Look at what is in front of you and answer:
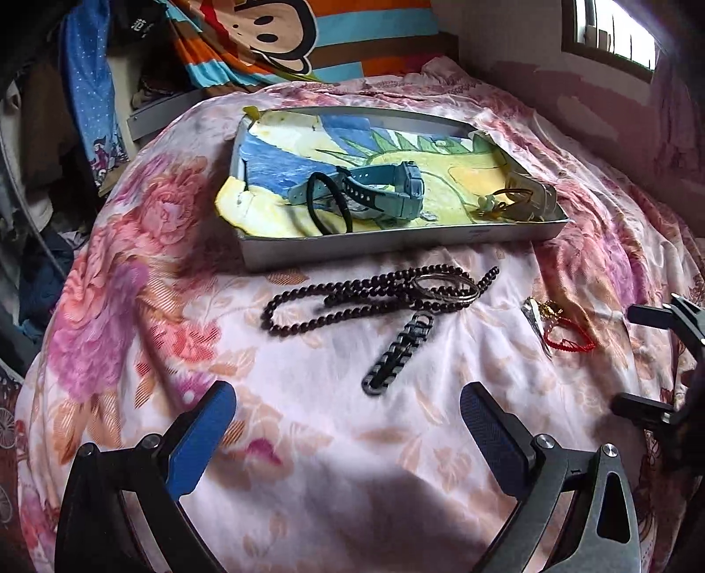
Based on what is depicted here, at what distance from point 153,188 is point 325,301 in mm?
283

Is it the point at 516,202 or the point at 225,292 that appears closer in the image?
the point at 225,292

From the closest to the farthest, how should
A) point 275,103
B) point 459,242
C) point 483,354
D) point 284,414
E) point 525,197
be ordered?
point 284,414 → point 483,354 → point 459,242 → point 525,197 → point 275,103

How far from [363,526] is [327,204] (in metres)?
0.231

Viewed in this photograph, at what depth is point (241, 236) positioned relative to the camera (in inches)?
6.07

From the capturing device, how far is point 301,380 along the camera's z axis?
141 millimetres

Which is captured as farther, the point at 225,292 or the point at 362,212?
the point at 362,212

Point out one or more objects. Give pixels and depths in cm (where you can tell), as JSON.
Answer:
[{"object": "light blue watch", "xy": [388, 187]}, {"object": "striped monkey pillow", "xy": [287, 35]}, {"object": "dark hair clip", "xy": [398, 352], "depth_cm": 15.1}, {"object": "black hair tie", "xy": [328, 204]}, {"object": "grey tray", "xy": [396, 245], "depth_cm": 18.9}, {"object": "dark bead necklace", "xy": [334, 303]}]

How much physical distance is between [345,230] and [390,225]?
0.039 meters

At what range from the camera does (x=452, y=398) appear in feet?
0.460

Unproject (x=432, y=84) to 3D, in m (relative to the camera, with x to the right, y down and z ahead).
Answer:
(0.430, -1.145, 0.994)

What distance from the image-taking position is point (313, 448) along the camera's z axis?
10.4cm

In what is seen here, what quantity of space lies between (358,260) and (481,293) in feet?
0.331

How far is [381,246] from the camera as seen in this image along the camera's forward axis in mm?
187

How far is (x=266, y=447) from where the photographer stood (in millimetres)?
101

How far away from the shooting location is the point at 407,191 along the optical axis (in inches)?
7.64

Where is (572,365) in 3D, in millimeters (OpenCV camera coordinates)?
(171, 44, 151)

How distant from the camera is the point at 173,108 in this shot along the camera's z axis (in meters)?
0.741
